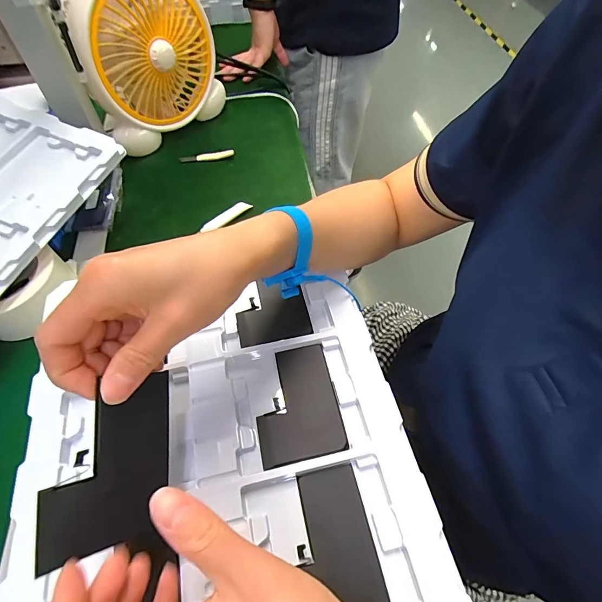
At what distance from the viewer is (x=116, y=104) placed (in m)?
0.523

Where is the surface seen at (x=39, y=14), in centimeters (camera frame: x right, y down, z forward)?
(-28.3, -30.9, 39.9)

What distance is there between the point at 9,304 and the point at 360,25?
0.832 m

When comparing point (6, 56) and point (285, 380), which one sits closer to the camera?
point (285, 380)

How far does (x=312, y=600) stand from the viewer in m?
0.154

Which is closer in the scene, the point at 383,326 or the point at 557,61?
the point at 557,61

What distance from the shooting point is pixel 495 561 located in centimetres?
35.2

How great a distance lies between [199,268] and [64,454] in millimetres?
189

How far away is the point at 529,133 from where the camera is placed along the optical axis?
240 millimetres

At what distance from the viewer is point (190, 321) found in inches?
8.12

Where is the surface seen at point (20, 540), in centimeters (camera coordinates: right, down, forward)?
(-18.5, 15.8, 24.3)

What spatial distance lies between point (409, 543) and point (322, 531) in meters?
0.057

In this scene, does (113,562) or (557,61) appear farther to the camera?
(557,61)

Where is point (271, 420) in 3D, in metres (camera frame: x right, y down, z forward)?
(-0.023, 0.094, 0.292)

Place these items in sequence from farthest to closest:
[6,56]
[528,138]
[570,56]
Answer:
[6,56] > [528,138] > [570,56]

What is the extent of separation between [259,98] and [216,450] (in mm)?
645

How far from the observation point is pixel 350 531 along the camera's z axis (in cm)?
25.2

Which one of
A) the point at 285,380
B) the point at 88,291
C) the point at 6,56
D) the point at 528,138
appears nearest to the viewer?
the point at 88,291

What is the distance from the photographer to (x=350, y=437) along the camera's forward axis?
28.6 cm

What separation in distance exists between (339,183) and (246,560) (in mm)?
1034

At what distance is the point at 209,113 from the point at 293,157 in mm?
186

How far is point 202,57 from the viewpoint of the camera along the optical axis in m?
0.597

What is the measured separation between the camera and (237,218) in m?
0.523
